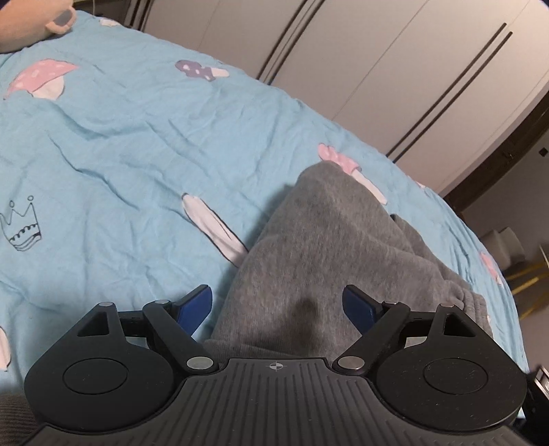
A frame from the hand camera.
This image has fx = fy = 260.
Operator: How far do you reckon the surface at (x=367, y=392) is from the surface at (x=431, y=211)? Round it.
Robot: 65 cm
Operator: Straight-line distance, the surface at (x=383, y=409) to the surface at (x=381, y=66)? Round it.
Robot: 142 cm
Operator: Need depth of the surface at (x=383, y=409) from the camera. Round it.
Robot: 4 cm
